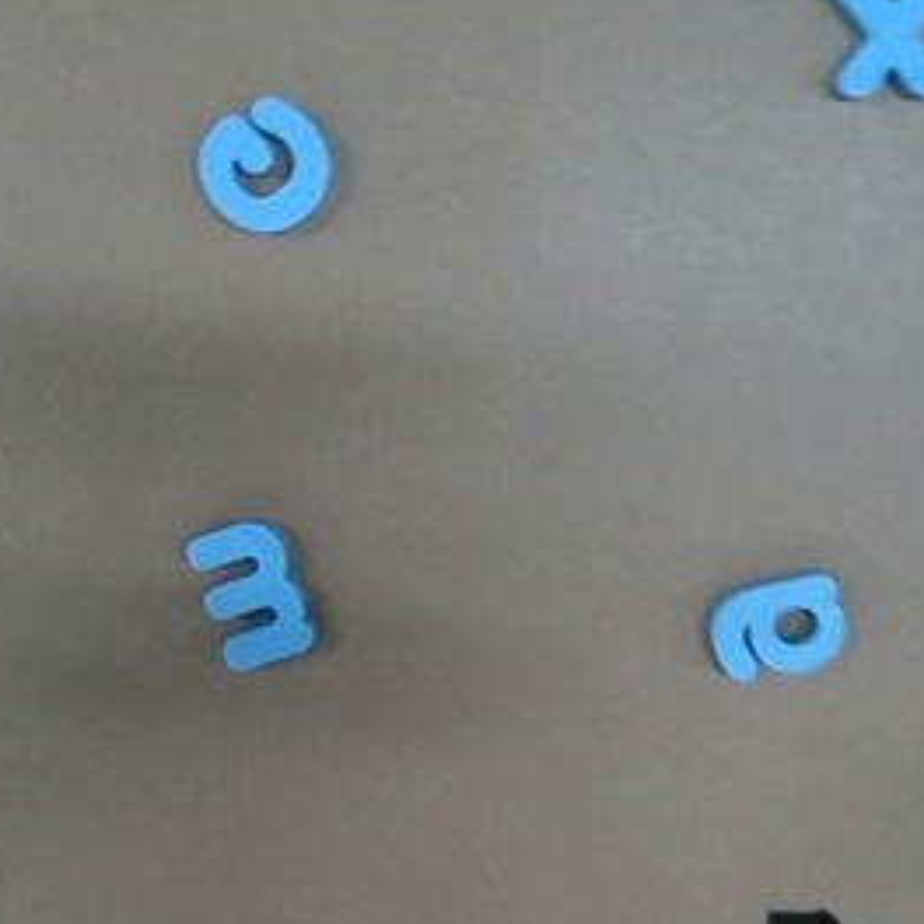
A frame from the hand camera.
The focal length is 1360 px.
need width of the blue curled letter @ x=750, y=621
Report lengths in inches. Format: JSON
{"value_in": 1.3}
